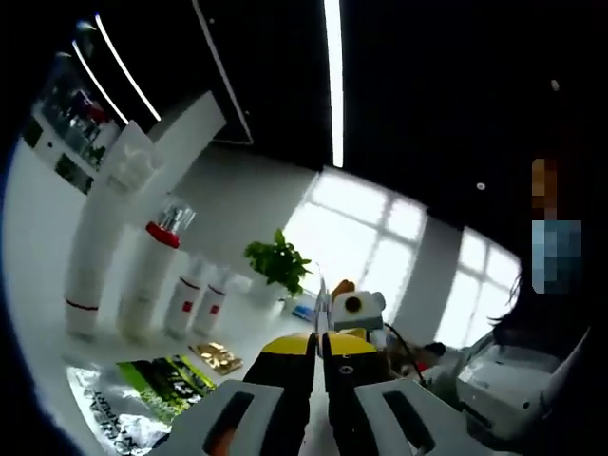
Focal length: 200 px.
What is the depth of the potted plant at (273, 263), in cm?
108.0
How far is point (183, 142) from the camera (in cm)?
211.8
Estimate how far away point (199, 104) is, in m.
2.024
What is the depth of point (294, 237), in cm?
270.0
